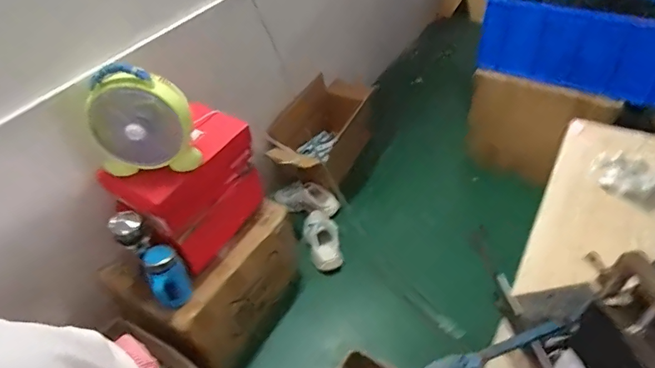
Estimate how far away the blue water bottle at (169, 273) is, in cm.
104.3
